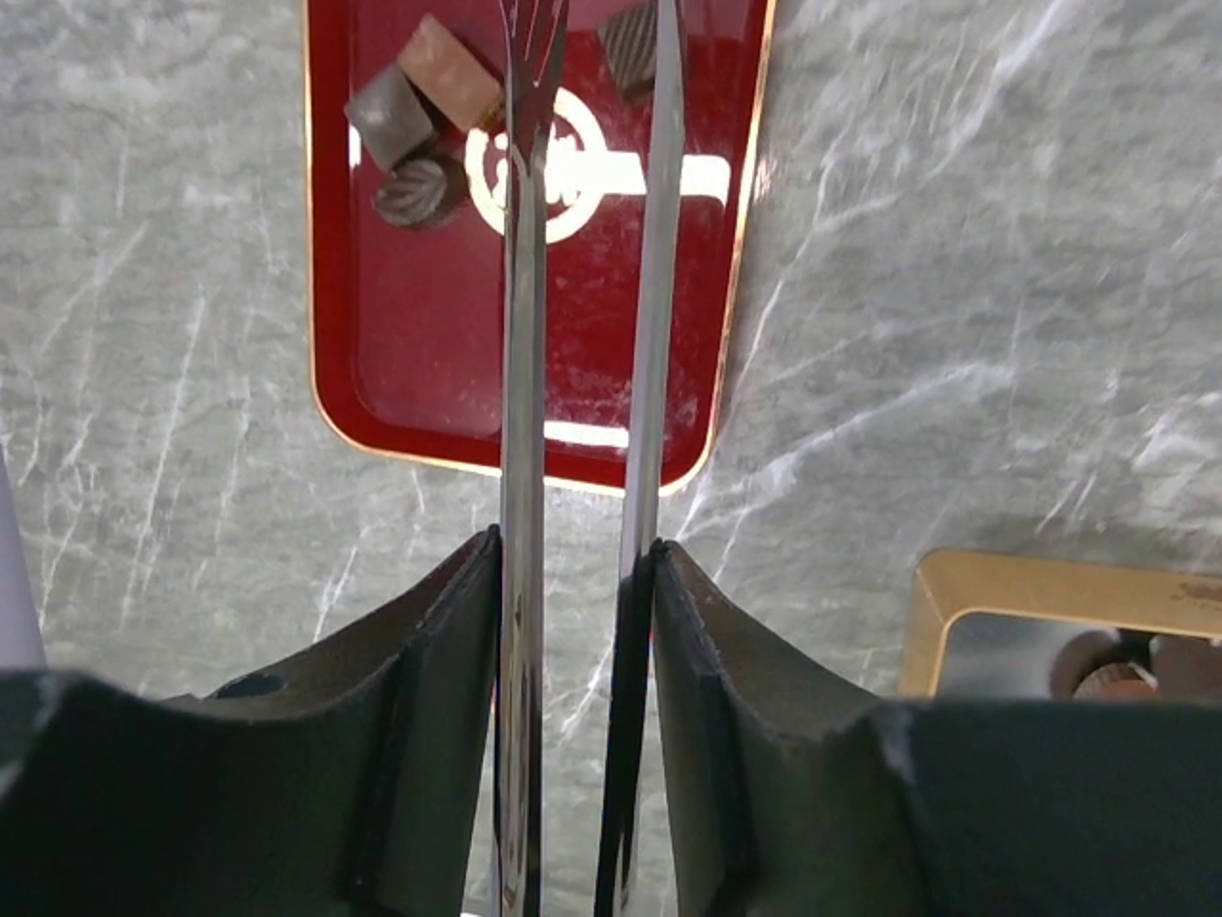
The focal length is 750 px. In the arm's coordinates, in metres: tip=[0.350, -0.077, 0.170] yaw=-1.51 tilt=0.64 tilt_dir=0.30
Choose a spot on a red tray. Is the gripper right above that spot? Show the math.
Red tray: at (405, 304)
Going straight down, the gripper lands at: (667, 409)
Gap right in the picture ≈ -0.111 m
Gap up in the picture ≈ 0.039 m
Picture right, in the arm's axes = (cos(yaw), sin(yaw)) = (cos(-1.51), sin(-1.51)) = (0.061, -0.998)
Picture up, in the arm's axes = (-sin(yaw), cos(yaw)) = (0.998, 0.061)
Move = gap right × picture right + gap up × picture up = -0.111 × (0.061, -0.998) + 0.039 × (0.998, 0.061) = (0.032, 0.113) m
Target = tip + move = (0.350, -0.077) + (0.032, 0.113) = (0.382, 0.036) m
Length of the move = √(0.032² + 0.113²) = 0.117 m
Lined up (within 0.02 m)? 0.117 ≥ 0.02, so no
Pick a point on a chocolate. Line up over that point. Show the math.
Chocolate: at (447, 75)
Going straight down, the gripper lands at: (667, 409)
Gap right in the picture ≈ -0.080 m
Gap up in the picture ≈ 0.121 m
Picture right, in the arm's axes = (cos(yaw), sin(yaw)) = (cos(-1.51), sin(-1.51)) = (0.061, -0.998)
Picture up, in the arm's axes = (-sin(yaw), cos(yaw)) = (0.998, 0.061)
Move = gap right × picture right + gap up × picture up = -0.080 × (0.061, -0.998) + 0.121 × (0.998, 0.061) = (0.116, 0.087) m
Target = tip + move = (0.350, -0.077) + (0.116, 0.087) = (0.466, 0.010) m
Length of the move = √(0.116² + 0.087²) = 0.145 m
Lined up before the move (within 0.02 m)? 0.145 ≥ 0.02, so no
